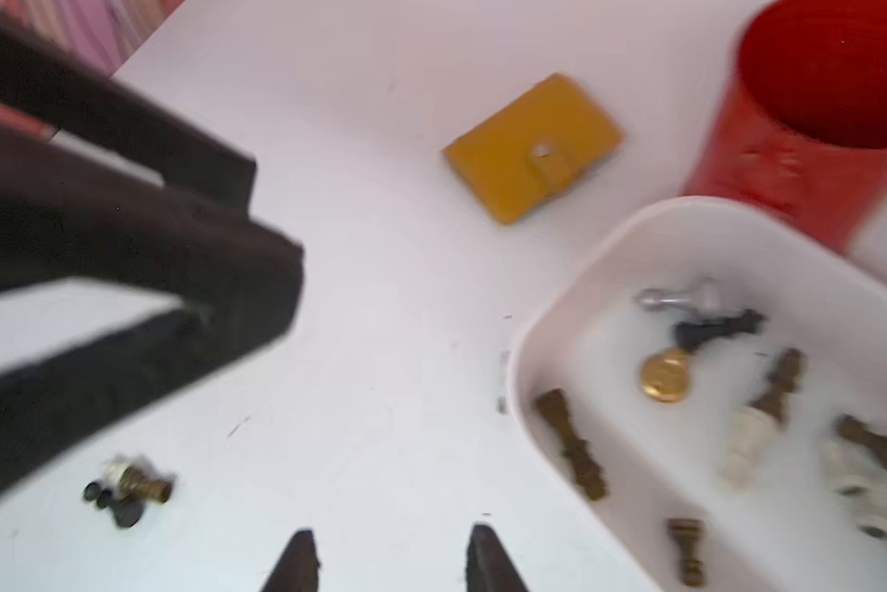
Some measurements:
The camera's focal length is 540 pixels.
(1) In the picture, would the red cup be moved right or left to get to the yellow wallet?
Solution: Left
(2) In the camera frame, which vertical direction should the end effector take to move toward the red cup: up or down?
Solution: Up
